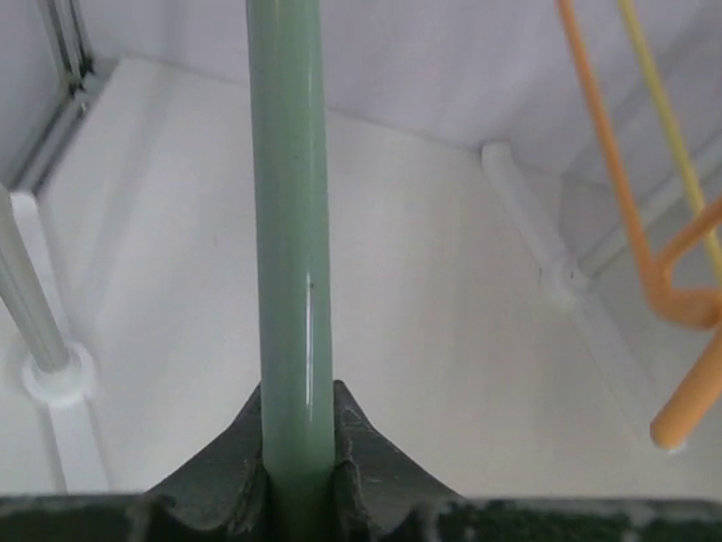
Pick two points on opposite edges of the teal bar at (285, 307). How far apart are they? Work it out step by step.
Physical size ≈ 1.1 cm
Opposite edges: (260, 309), (330, 306)
Apparent size = sqrt((330 - 260)^2 + (309 - 306)^2) = 70 px
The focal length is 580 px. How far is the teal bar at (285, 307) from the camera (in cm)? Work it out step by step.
Depth = focal length * physical size / apparent size = 580 * 1.1 / 70 = 9.1 cm
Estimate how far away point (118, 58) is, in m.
0.67
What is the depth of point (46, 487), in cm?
45.0
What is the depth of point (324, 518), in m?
0.09
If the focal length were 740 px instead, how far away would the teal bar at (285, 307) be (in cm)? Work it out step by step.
Depth = focal length * physical size / apparent size = 740 * 1.1 / 70 = 11.6 cm
